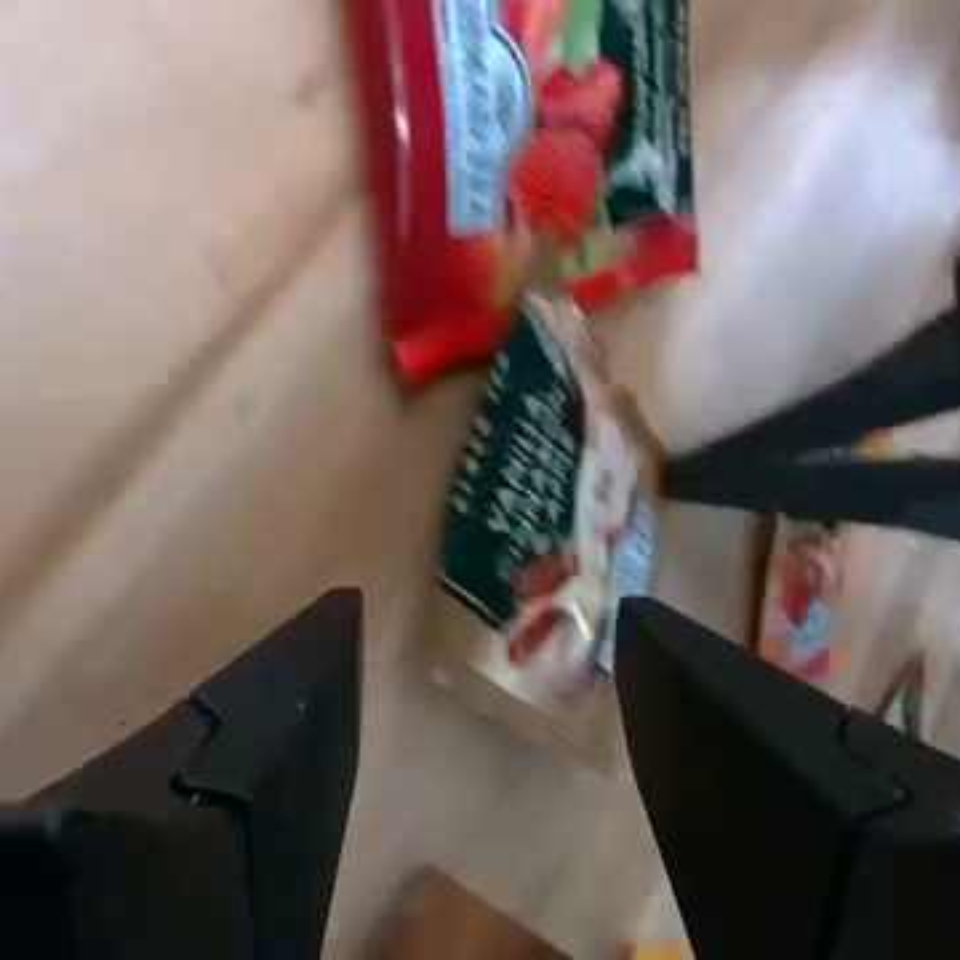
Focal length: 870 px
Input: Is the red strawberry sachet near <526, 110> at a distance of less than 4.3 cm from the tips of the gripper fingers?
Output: no
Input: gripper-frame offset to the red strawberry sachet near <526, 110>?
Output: 0.3 cm right / 6.4 cm up / 3.4 cm forward
